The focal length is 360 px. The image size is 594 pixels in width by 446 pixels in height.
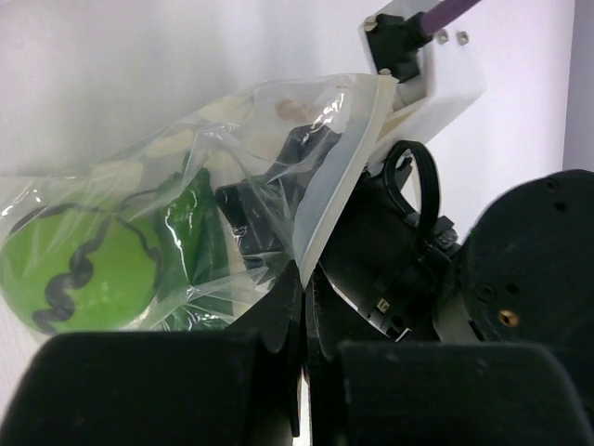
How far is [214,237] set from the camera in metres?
0.268

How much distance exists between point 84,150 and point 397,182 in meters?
0.203

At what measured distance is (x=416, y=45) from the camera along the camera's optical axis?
12.9 cm

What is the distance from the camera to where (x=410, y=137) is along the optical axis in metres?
0.171

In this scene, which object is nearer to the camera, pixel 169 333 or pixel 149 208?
pixel 169 333

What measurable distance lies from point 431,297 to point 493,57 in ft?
1.294

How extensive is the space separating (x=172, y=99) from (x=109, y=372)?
264 millimetres

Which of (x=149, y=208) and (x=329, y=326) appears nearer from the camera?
(x=329, y=326)

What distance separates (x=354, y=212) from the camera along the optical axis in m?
0.179

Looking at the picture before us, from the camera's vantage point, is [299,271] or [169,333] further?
[299,271]

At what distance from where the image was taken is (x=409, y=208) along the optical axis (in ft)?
0.584

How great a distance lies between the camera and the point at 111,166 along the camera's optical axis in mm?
248

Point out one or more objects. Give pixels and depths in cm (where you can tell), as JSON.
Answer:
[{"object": "bag", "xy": [306, 139]}, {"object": "ball", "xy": [79, 269], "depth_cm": 22.8}]

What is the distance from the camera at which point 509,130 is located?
0.462 m

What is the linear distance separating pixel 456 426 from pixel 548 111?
0.602 m

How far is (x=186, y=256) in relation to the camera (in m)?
0.262

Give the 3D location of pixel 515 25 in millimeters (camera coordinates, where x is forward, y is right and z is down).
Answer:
(441, 263, -244)

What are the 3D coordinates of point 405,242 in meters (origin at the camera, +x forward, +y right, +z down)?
(0.168, 0.048, 0.009)
